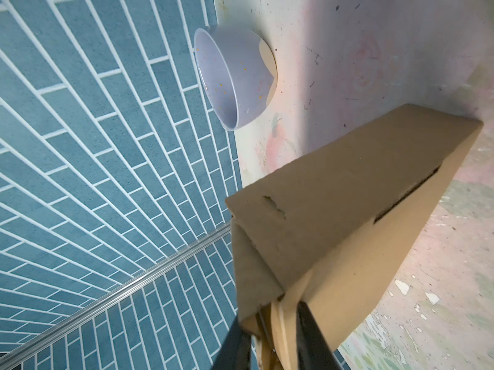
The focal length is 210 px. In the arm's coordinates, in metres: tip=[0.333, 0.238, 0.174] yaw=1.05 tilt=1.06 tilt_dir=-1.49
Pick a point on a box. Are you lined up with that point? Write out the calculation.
Box: at (355, 199)
Spot straight below the gripper: (458, 160)
Error right in the image ~ -0.012 m
Error up in the image ~ 0.025 m, ignoring height (the point only appears below the landing spot because of the viewpoint)
Image right, in the arm's axes = (cos(yaw), sin(yaw)) = (cos(1.05), sin(1.05)) = (0.498, 0.867)
Image up, in the arm's axes = (-sin(yaw), cos(yaw)) = (-0.867, 0.498)
Move = error right * image right + error up * image up = -0.012 * (0.498, 0.867) + 0.025 * (-0.867, 0.498) = (-0.028, 0.002) m
Goal = tip + move = (0.333, 0.238) + (-0.028, 0.002) = (0.305, 0.240) m
Distance to move = sqrt((-0.028)**2 + 0.002**2) = 0.028 m
Lined up (within 0.02 m)? 0.028 >= 0.02, so no
